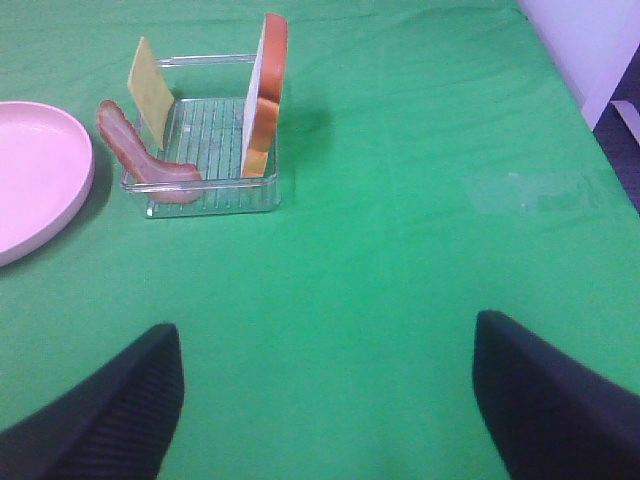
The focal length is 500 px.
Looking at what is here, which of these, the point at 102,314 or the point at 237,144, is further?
the point at 237,144

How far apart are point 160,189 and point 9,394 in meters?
0.187

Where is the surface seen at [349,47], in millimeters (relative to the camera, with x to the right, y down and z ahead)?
(37, -218, 627)

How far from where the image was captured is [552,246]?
1.413 ft

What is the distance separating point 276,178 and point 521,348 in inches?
14.16

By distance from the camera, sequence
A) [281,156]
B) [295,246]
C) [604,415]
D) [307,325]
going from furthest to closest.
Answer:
[281,156] → [295,246] → [307,325] → [604,415]

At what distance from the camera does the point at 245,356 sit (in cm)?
37.1

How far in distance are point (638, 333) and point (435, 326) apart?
0.151 metres

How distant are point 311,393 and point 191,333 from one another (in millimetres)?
103

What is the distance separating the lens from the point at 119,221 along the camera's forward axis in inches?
17.88

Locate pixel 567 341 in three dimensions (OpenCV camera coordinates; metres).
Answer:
(0.184, 0.089, 0.376)

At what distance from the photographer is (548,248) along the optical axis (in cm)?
42.9

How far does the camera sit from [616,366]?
0.363 m

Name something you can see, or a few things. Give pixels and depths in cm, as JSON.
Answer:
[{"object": "white wall", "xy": [590, 51], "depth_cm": 58.5}, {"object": "bread", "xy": [265, 100], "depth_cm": 40.7}]

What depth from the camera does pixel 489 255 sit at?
0.426 metres

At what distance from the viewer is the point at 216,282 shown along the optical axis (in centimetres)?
41.2

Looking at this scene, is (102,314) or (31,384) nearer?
(31,384)

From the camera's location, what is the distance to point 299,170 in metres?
0.494
